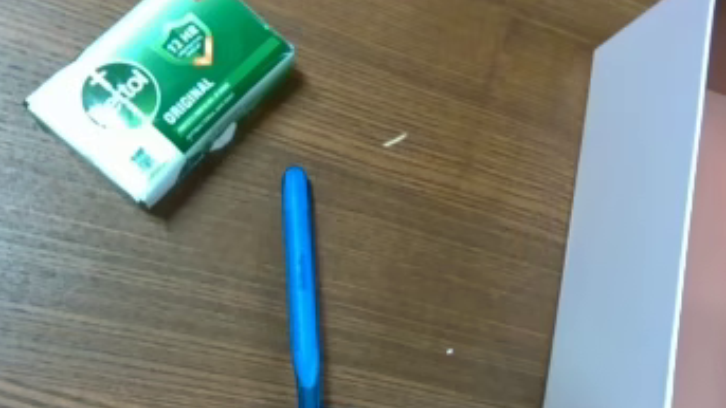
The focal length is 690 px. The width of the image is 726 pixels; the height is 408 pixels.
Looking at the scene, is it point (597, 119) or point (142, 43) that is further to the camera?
point (597, 119)

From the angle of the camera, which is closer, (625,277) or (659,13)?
(625,277)

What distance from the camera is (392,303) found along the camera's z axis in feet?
0.99

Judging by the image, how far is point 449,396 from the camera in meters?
0.30

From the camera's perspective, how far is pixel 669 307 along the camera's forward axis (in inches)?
8.97

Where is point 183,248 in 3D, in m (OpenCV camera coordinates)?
(-0.072, 0.018, 0.289)

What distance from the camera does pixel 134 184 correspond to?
0.871ft

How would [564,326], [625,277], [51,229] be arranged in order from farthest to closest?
1. [564,326]
2. [51,229]
3. [625,277]

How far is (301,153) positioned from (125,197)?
7.3 centimetres

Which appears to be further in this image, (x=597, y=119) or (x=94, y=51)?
(x=597, y=119)

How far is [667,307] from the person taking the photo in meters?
0.23

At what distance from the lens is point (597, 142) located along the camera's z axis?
0.32 meters

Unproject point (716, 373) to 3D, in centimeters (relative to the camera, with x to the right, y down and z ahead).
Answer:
(17.8, 8.5, 32.4)

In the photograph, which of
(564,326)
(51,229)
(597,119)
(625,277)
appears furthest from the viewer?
(597,119)

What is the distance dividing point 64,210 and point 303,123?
0.334 feet

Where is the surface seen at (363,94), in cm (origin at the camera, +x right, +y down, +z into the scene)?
(0.1, -5.0, 31.7)

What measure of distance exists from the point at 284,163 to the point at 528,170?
0.12 meters

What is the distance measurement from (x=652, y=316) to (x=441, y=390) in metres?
0.10

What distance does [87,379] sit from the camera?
273 mm

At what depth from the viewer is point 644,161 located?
26.9 centimetres

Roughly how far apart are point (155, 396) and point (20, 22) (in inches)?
6.28

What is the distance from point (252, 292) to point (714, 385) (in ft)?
0.75

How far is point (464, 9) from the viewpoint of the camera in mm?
335
